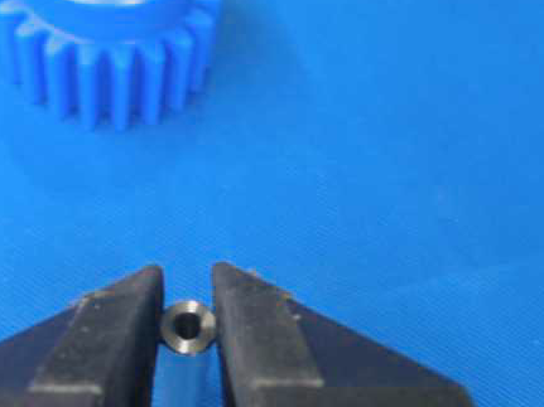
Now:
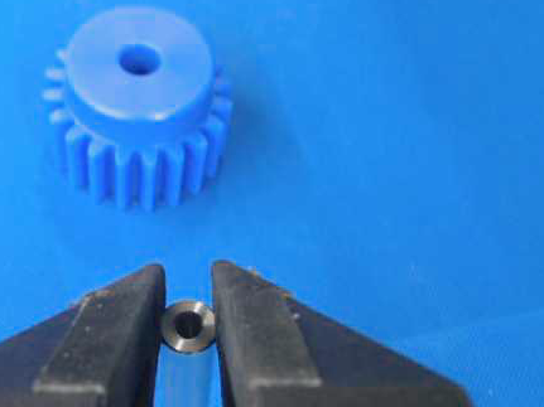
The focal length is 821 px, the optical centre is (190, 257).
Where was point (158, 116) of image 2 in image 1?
[132, 1]
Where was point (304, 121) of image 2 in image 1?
[304, 29]
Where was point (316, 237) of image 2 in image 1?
[321, 161]
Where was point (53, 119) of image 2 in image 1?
[3, 11]
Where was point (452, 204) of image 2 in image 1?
[479, 125]
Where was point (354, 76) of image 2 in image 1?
out of view
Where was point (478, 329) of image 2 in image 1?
[516, 268]
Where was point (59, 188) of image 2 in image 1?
[12, 102]
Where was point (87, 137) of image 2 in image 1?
[45, 33]
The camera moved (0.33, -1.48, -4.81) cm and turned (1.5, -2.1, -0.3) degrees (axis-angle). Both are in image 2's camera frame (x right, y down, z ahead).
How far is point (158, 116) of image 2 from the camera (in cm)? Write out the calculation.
Same point in image 1: (132, 1)
Lens distortion: small
Corrected for the turn = (132, 1) rotated by (-1.5, 2.1, 0.3) degrees = (164, 25)
Shift in y = 25 − 116 = -91 px
Pixels from centre = 25 − 257 = -232 px
Depth = (focal length × move down − pixels from centre × move ahead) / shift = (821 × (-1.48) − (-232) × (-4.81)) / (-91) = (-1215.08 − 1115.92) / (-91) = -2331 / (-91) = 25.6 cm
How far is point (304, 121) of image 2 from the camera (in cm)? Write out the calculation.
Same point in image 1: (304, 29)
Lens distortion: small
Corrected for the turn = (304, 29) rotated by (-1.5, 2.1, 0.3) degrees = (335, 51)
Shift in y = 51 − 121 = -70 px
Pixels from centre = 51 − 257 = -206 px
Depth = (focal length × move down − pixels from centre × move ahead) / shift = (821 × (-1.48) − (-206) × (-4.81)) / (-70) = (-1215.08 − 990.86) / (-70) = -2205.94 / (-70) = 31.5 cm
